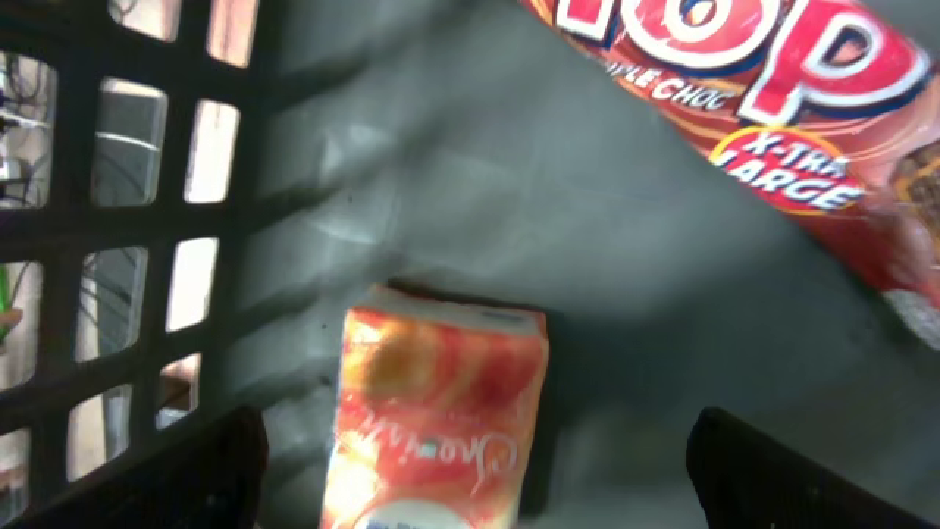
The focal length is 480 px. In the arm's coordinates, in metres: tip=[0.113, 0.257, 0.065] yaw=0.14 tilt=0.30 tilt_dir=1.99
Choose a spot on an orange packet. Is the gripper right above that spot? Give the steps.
Orange packet: at (445, 360)
Spot straight below the gripper: (476, 387)
Gap right in the image ≈ -0.007 m
Gap up in the image ≈ 0.006 m
Image right, in the arm's axes = (cos(yaw), sin(yaw)) = (cos(0.14), sin(0.14)) = (0.990, 0.140)
Image up, in the arm's axes = (-sin(yaw), cos(yaw)) = (-0.140, 0.990)
Move = gap right · image right + gap up · image up = -0.007 · (0.990, 0.140) + 0.006 · (-0.140, 0.990) = (-0.008, 0.005) m
Target = tip + move = (0.113, 0.257) + (-0.008, 0.005) = (0.105, 0.262) m
Length of the move = √((-0.008)² + 0.005²) = 0.009 m
Lined up (within 0.02 m)? 0.009 < 0.02, so yes
